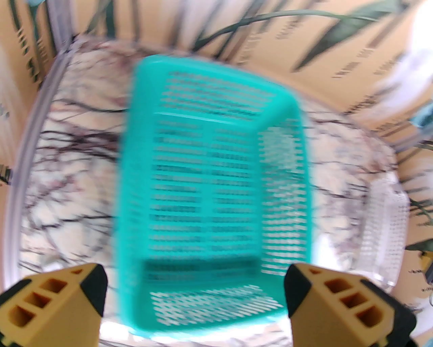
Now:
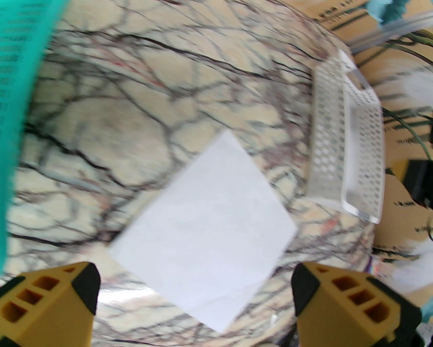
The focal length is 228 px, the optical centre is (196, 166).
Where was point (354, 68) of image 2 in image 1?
[394, 181]
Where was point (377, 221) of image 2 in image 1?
[393, 284]
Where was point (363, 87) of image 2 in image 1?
[398, 191]
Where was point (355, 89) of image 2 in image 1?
[392, 194]
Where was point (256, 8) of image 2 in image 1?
[342, 138]
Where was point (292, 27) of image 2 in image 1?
[360, 149]
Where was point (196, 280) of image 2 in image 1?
hidden
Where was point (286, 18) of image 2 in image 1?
[358, 142]
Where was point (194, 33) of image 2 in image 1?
[313, 169]
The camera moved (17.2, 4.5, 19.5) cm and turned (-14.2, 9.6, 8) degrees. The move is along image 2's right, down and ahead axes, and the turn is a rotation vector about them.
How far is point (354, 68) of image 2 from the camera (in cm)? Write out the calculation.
In image 1: (394, 181)
Lens distortion: too large to triangulate
Depth by eye: about 33.4 cm
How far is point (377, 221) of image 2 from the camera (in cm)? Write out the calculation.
In image 1: (393, 284)
Lens distortion: too large to triangulate
Depth by eye: about 31.7 cm
